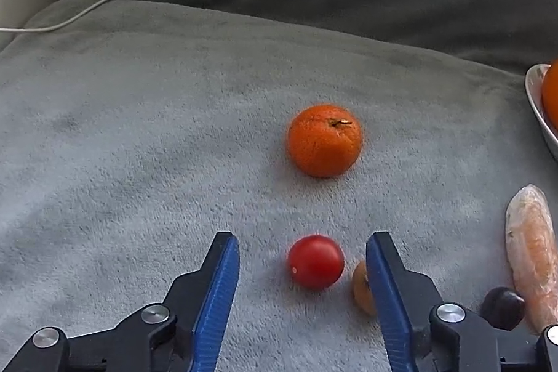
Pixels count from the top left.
1. Would a ruler show the small red tomato at pixel <315, 262> as wider than 5.2 centimeters?
No.
2. what is distance between the small red tomato at pixel <315, 262> and the grey fleece cushion at pixel <77, 167>
Roughly 13.1 centimeters.
3. Compute the depth of the small red tomato at pixel <315, 262> in camera coordinates.
Roughly 15.9 centimeters.
4. Camera-to-grey fleece cushion at pixel <77, 167> range?
Roughly 17.4 centimeters.
